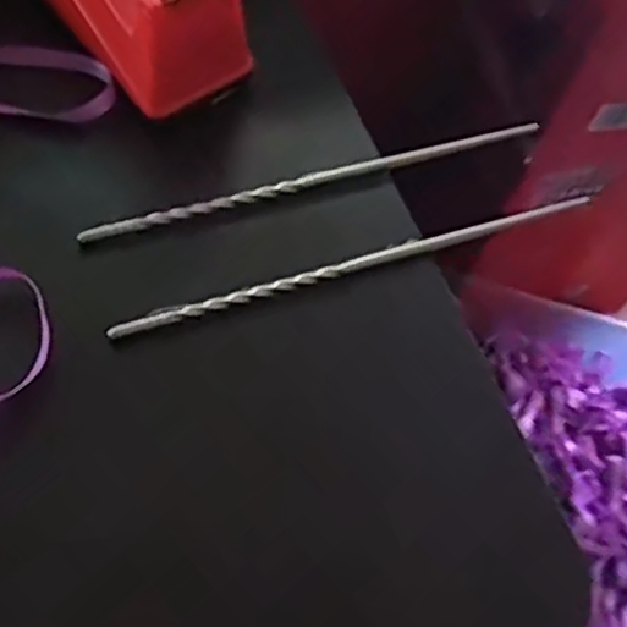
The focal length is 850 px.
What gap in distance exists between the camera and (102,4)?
0.382m

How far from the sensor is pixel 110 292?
363mm

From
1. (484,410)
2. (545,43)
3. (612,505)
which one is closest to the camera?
(484,410)

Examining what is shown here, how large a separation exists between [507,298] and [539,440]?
134mm

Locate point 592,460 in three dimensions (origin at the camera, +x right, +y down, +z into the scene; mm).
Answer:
(238, 126, 748)

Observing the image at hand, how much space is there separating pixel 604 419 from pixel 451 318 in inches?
17.96

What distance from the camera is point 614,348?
0.809 metres

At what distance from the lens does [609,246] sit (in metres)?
0.858

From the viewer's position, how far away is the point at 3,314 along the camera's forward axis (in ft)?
1.165

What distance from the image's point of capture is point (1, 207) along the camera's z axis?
0.380 m

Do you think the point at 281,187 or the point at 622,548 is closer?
the point at 281,187

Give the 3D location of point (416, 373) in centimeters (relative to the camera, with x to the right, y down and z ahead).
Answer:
(4.3, 2.5, 36.6)

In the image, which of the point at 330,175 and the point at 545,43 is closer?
the point at 330,175

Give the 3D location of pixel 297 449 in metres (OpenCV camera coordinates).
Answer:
(-0.007, 0.058, 0.363)

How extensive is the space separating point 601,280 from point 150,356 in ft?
2.254

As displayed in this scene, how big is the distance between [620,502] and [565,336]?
0.518 feet

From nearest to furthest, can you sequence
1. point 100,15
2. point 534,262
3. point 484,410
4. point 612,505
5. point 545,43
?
point 484,410 → point 100,15 → point 545,43 → point 612,505 → point 534,262

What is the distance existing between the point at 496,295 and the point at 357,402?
1.485 feet

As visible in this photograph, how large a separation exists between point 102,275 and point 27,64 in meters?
0.128

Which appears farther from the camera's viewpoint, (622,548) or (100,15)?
(622,548)

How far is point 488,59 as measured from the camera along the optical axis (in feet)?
2.188

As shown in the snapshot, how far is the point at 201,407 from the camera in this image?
362 millimetres

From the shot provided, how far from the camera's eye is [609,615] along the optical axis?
2.380ft
